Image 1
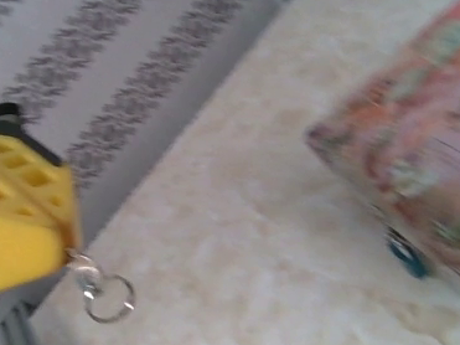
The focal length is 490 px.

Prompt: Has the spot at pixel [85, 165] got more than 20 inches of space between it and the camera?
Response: Yes.

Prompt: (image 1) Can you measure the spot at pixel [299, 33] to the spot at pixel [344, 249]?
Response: Going straight from the spot at pixel [299, 33] to the spot at pixel [344, 249] covers 16.8 inches.

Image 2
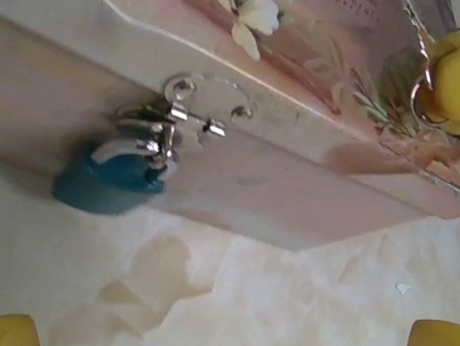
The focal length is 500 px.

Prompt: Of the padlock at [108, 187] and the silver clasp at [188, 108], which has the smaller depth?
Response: Of the silver clasp at [188, 108] and the padlock at [108, 187], the one nearer the lens is the silver clasp.

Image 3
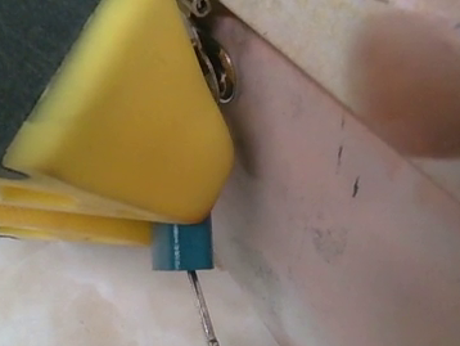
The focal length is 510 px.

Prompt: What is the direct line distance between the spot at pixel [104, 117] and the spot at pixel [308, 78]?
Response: From the spot at pixel [104, 117] to the spot at pixel [308, 78] it is 1.2 inches.

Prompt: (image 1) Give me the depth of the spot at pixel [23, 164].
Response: The camera is separated from the spot at pixel [23, 164] by 6.7 inches.

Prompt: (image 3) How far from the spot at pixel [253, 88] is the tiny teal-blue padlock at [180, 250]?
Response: The straight-line distance between the tiny teal-blue padlock at [180, 250] and the spot at pixel [253, 88] is 1.2 inches.

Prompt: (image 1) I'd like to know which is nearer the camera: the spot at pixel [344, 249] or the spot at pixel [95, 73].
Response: Weighing the spot at pixel [344, 249] against the spot at pixel [95, 73] for camera distance, the nearer is the spot at pixel [344, 249].

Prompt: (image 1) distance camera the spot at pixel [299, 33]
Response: The photo places the spot at pixel [299, 33] at a depth of 29.9 inches.

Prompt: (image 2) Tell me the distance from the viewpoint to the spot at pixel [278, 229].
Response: The spot at pixel [278, 229] has a depth from the camera of 7.7 inches.

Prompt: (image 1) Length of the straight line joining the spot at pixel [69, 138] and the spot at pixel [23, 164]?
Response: Measured point to point, the spot at pixel [69, 138] and the spot at pixel [23, 164] are 24.8 inches apart.

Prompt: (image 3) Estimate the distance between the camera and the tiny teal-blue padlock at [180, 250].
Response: The tiny teal-blue padlock at [180, 250] sits 3.5 inches from the camera.

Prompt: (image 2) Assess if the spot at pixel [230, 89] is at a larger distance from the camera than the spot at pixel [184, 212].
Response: No.

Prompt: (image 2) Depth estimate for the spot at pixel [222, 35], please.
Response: The spot at pixel [222, 35] appears at a camera distance of 4.0 inches.

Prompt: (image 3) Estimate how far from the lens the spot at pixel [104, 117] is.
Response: The range from the camera to the spot at pixel [104, 117] is 2.5 inches.

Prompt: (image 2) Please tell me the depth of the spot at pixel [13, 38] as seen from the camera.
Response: Relative to the camera, the spot at pixel [13, 38] sits at a depth of 3.8 inches.

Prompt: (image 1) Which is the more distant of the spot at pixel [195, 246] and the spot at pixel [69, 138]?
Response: Of the spot at pixel [195, 246] and the spot at pixel [69, 138], the one sitting further away is the spot at pixel [69, 138].

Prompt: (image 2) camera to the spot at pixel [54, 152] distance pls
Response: The spot at pixel [54, 152] is at a depth of 5.5 inches.

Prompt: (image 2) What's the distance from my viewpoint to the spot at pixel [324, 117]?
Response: Measured from the camera, the spot at pixel [324, 117] is 4.6 inches away.

